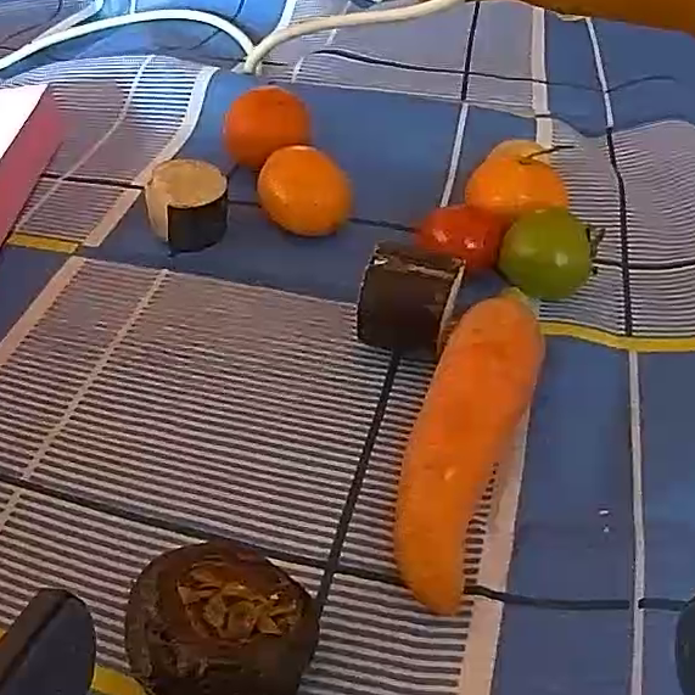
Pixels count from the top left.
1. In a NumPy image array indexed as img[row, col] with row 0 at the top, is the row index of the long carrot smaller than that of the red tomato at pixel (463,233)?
no
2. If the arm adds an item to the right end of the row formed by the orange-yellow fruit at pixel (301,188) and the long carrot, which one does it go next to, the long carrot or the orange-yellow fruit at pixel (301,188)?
the long carrot
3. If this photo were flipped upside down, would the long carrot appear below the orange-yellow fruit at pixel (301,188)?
no
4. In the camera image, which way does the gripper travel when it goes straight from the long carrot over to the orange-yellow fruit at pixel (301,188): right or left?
left
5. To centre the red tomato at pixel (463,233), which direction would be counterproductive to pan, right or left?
left
